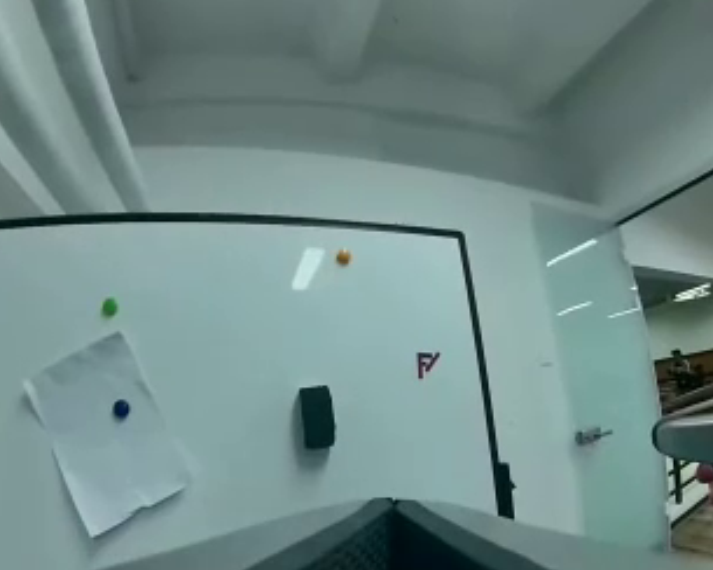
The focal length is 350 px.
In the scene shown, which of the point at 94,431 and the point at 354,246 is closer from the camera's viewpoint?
the point at 94,431

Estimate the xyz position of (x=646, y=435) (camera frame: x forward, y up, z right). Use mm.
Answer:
(1680, -922, 1834)

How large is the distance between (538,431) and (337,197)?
1529 millimetres

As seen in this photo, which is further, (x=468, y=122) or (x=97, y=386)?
(x=468, y=122)

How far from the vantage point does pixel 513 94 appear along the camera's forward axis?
101.57 inches

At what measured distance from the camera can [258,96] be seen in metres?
1.969

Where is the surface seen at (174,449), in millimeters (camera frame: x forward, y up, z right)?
(549, -279, -326)

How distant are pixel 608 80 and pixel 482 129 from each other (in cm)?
107.7

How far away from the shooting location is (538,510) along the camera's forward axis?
1357mm

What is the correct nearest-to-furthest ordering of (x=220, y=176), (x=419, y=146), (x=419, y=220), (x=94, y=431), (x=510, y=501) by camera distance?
1. (x=94, y=431)
2. (x=510, y=501)
3. (x=220, y=176)
4. (x=419, y=220)
5. (x=419, y=146)

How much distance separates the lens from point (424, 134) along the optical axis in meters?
2.215

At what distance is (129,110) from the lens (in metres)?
1.742

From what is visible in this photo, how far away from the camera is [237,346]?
644 millimetres

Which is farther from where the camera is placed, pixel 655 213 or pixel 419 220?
pixel 655 213

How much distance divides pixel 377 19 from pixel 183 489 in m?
2.520

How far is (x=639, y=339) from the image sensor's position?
76.48 inches

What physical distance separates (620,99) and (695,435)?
9.698 ft

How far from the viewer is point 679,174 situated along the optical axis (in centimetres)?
173.5

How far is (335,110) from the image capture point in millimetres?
2086

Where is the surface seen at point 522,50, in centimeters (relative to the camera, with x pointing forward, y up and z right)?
(216.5, 171.9, 113.3)

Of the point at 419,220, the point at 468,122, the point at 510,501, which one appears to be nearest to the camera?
the point at 510,501

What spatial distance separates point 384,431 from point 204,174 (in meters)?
1.456

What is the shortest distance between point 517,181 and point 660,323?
173.3cm
